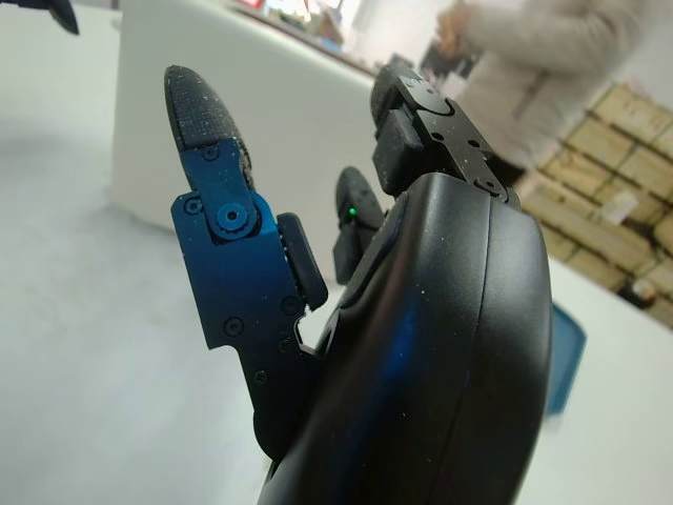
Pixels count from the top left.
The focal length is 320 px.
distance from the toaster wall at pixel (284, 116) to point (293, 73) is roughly 2.6 centimetres
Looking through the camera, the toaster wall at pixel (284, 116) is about 19.3 centimetres away.
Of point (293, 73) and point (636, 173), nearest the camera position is point (293, 73).
